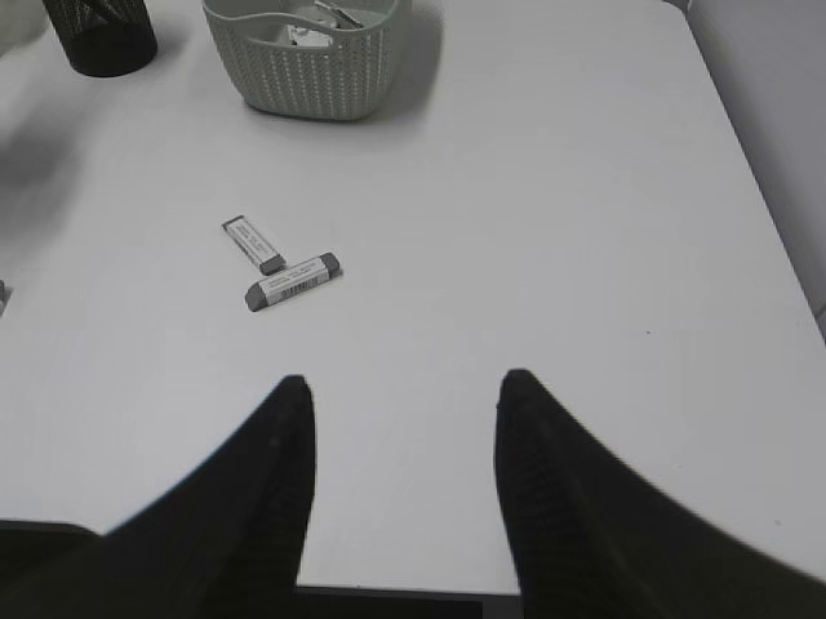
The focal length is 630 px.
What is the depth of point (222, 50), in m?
0.490
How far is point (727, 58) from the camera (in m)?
0.591
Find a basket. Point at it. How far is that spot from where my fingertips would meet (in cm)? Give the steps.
Where the fingertips would meet: pixel (409, 418), depth ≈ 12.1 cm
Basket: pixel (310, 72), depth ≈ 48.2 cm
Ahead = object depth - fingertip depth = 48.2 - 12.1 = 36.1 cm
Right of the fingertips ≈ -7.9 cm
Down from the fingertips ≈ -18.7 cm
Straight-line distance = sqrt(ahead^2 + right^2 + down^2) = sqrt(36.1^2 + (-7.9)^2 + (-18.7)^2) = 41.4 cm
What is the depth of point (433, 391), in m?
0.377
